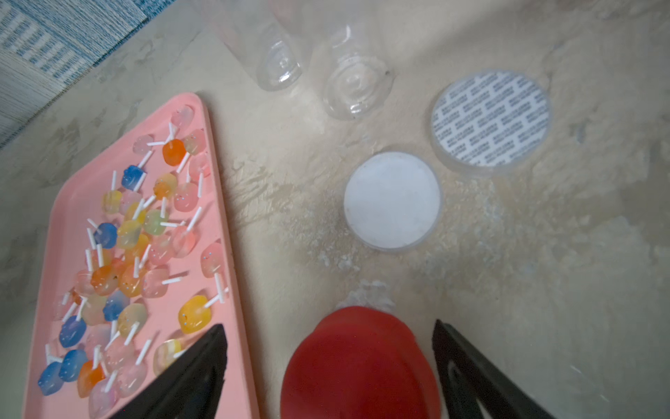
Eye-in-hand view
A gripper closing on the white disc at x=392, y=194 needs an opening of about 5.4 cm.
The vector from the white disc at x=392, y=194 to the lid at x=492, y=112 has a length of 6.7 cm.
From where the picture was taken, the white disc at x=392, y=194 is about 13.5 cm away.
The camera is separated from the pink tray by 27.8 cm.
